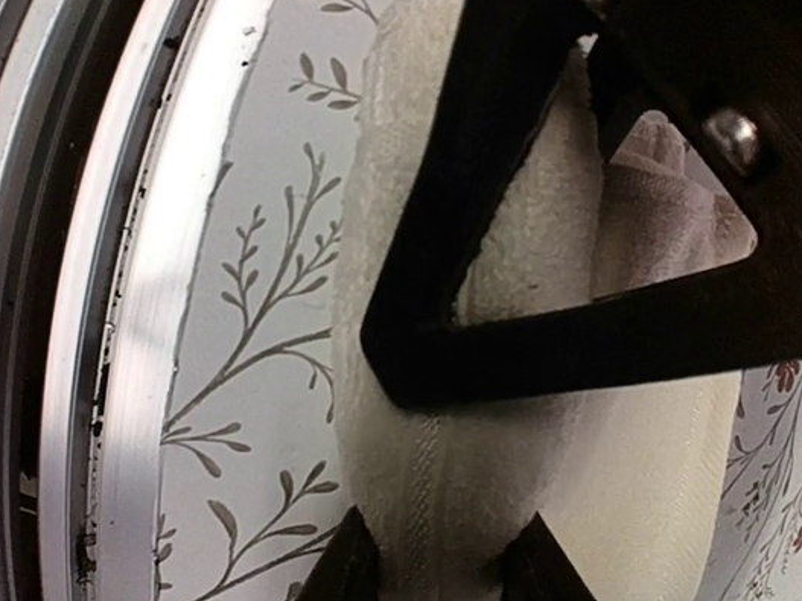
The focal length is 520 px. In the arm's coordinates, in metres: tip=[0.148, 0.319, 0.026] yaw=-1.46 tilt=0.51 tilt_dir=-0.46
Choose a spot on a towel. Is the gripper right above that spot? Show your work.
Towel: at (620, 469)
Spot straight below the gripper: (416, 483)
Error right in the image ~ 0.046 m
Error up in the image ~ 0.001 m
Image right, in the arm's axes = (cos(yaw), sin(yaw)) = (cos(-1.46), sin(-1.46)) = (0.111, -0.994)
Image up, in the arm's axes = (-sin(yaw), cos(yaw)) = (0.994, 0.111)
Move = error right * image right + error up * image up = 0.046 * (0.111, -0.994) + 0.001 * (0.994, 0.111) = (0.006, -0.046) m
Target = tip + move = (0.148, 0.319) + (0.006, -0.046) = (0.154, 0.273) m
Distance to move = sqrt(0.006**2 + (-0.046)**2) = 0.046 m
Lined up (within 0.02 m)? 0.046 >= 0.02, so no
